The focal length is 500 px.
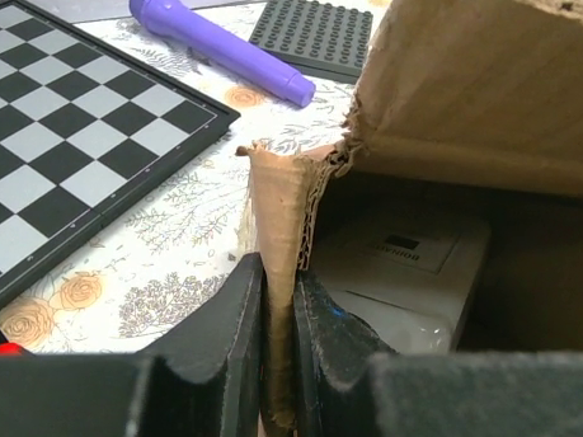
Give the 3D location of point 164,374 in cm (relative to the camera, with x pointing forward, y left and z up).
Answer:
(3.8, 1.0, -1.2)

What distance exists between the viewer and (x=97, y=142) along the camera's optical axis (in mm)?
400

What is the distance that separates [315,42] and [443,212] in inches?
13.92

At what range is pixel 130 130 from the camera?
0.415 meters

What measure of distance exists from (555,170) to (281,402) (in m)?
0.097

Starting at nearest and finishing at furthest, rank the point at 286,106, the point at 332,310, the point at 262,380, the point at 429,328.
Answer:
the point at 332,310
the point at 262,380
the point at 429,328
the point at 286,106

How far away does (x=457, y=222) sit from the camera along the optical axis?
23.8 cm

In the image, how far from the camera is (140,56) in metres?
0.520

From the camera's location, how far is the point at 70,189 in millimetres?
365

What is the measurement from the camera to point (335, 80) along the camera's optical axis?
529mm

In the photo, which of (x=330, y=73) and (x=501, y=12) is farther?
(x=330, y=73)

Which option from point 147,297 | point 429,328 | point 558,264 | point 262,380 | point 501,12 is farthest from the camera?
point 147,297

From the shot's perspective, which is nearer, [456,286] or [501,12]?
[501,12]

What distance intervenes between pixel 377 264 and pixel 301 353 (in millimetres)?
132

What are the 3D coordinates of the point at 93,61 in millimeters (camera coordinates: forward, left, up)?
(472, 191, 151)

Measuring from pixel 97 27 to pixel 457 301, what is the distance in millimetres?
515

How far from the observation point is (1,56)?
1.513 feet

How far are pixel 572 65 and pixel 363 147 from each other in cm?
4.7

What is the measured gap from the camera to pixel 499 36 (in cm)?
8.6

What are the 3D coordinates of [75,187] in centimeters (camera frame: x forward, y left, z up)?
(36.8, 16.1, 2.3)

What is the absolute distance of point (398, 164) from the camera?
138mm

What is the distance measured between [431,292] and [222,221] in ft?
0.708

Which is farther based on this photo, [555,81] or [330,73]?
[330,73]
